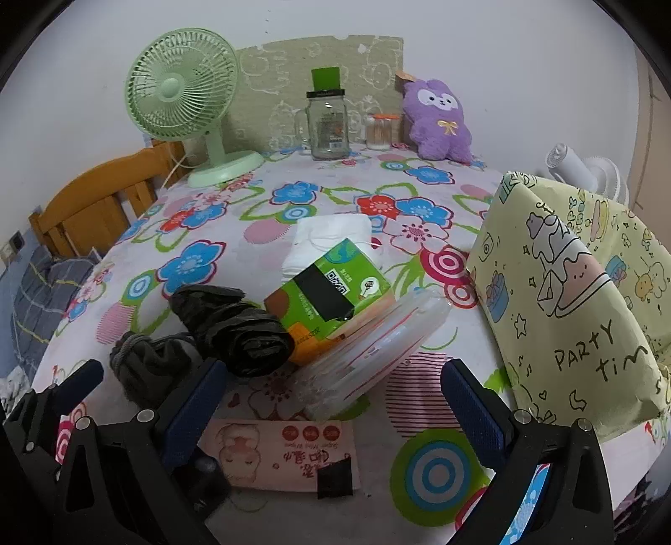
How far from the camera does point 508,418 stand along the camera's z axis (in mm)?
61

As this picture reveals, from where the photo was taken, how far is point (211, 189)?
16.08 inches

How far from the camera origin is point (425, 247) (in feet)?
0.769

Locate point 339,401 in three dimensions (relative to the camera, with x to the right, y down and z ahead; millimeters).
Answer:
(3, 57, 121)

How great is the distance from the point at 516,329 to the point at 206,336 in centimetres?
17.2

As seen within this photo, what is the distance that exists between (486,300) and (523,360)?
59 mm

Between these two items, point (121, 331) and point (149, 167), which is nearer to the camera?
point (121, 331)

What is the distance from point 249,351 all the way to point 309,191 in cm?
28.1

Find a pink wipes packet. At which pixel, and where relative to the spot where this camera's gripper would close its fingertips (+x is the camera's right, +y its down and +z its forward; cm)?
(281, 455), offset (-2.7, 4.8, -2.1)

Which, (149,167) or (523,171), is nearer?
(149,167)

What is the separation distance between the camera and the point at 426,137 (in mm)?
418

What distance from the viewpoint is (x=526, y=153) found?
0.522 meters

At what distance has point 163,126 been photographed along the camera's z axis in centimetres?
30.2

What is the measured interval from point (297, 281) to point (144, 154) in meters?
0.656

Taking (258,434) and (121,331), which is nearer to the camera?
(258,434)

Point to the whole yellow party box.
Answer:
(579, 302)

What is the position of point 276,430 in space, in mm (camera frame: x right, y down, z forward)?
(-30, 75, 119)

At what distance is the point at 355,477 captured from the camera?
10.2 cm

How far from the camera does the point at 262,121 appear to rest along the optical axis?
1.649 ft
